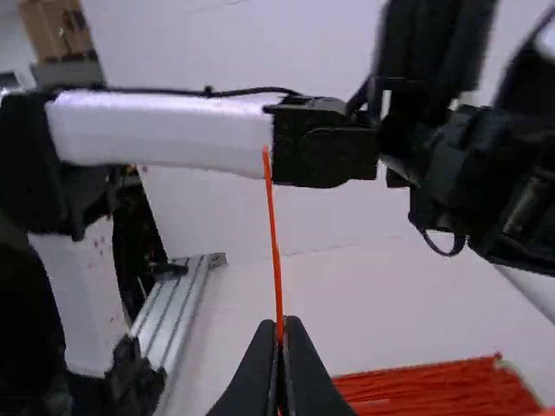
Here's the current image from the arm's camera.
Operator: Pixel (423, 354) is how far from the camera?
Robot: 0.568 m
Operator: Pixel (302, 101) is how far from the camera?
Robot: 0.244 m
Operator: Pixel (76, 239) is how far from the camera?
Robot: 0.314 m
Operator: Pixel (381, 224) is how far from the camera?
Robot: 0.885 m
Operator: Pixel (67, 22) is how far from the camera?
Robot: 2.070 m
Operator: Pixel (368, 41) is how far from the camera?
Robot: 0.708 m
